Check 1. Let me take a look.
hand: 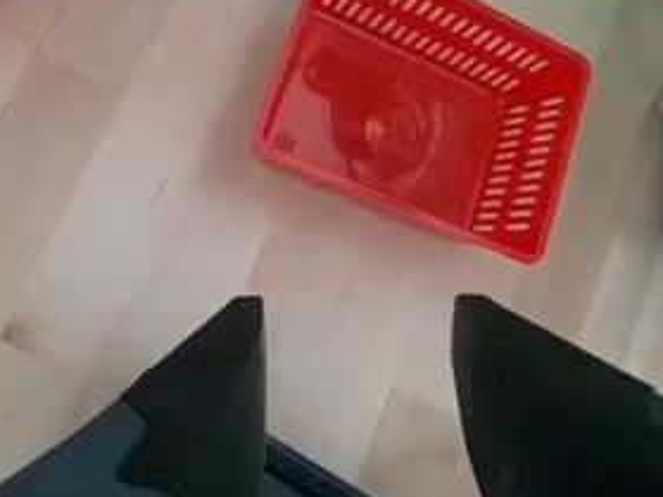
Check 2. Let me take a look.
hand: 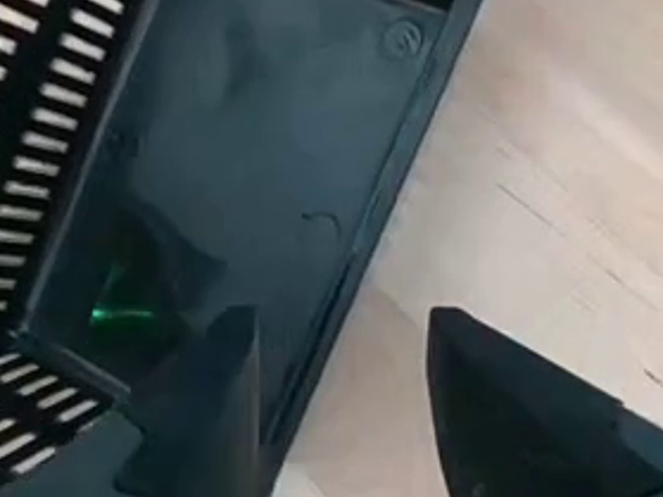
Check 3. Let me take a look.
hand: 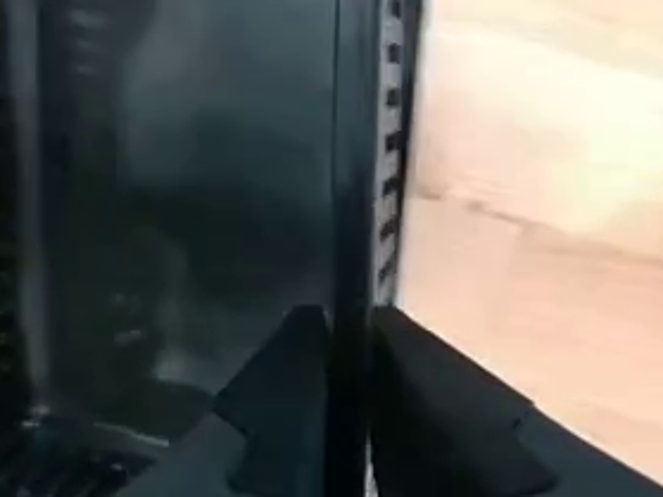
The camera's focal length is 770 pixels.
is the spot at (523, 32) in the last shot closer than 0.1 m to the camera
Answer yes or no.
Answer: no
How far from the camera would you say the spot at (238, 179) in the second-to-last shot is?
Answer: 0.202 m
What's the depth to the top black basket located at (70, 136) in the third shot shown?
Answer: 0.184 m
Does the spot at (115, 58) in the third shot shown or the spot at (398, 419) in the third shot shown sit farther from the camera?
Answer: the spot at (115, 58) in the third shot shown
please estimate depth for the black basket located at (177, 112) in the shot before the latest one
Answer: 0.207 m
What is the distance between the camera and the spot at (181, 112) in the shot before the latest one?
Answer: 0.207 m
